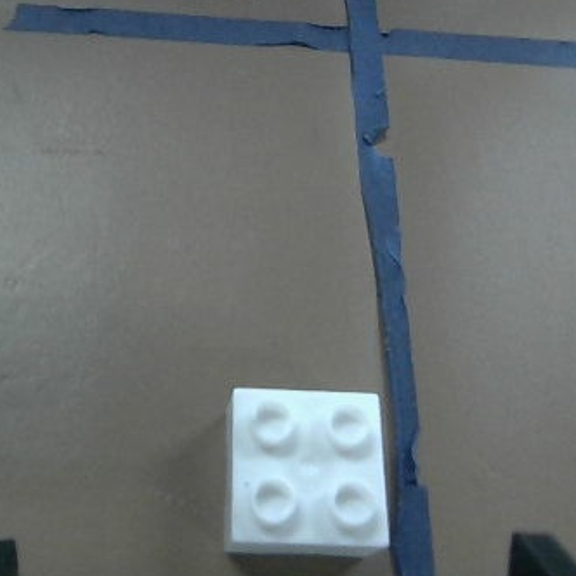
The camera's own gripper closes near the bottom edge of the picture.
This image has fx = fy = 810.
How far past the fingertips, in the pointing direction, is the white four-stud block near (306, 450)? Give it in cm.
0.9 cm

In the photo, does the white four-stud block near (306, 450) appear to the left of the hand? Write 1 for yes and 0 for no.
0

